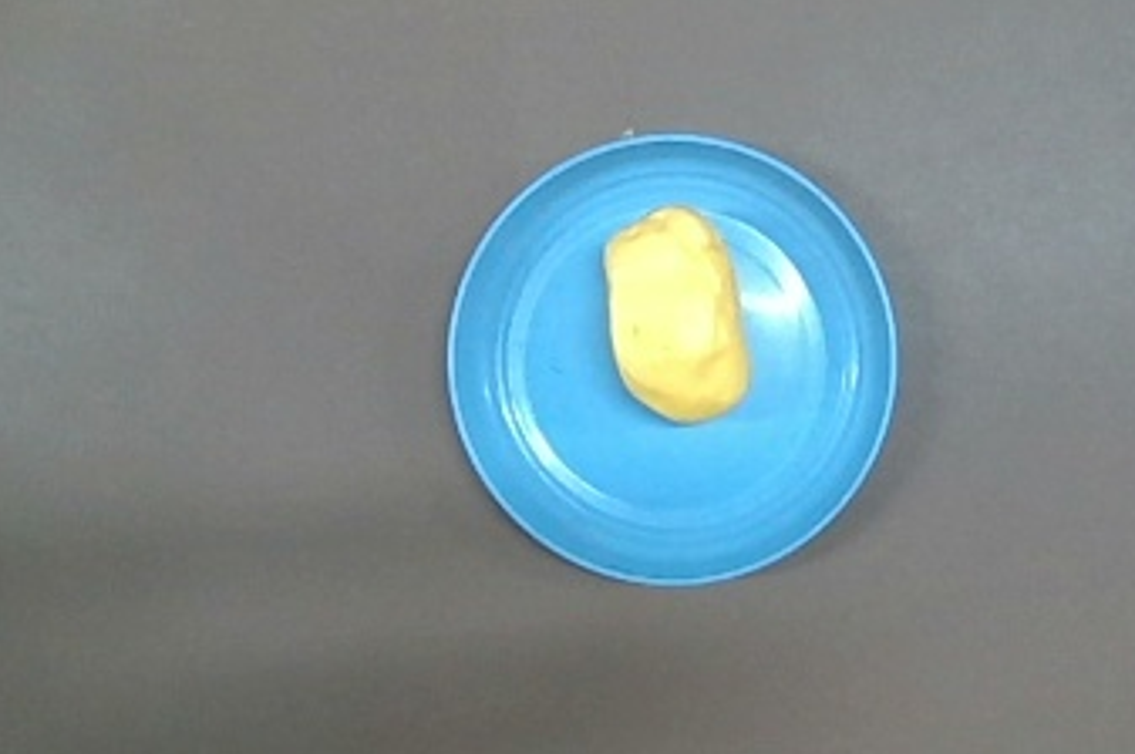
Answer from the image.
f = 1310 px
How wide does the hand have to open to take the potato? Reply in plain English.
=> Close to 56 millimeters.
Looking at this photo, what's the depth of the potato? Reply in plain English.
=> 549 millimeters or so.
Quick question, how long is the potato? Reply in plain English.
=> around 93 millimeters
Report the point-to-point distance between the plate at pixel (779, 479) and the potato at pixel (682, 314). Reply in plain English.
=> That's roughly 91 millimeters.
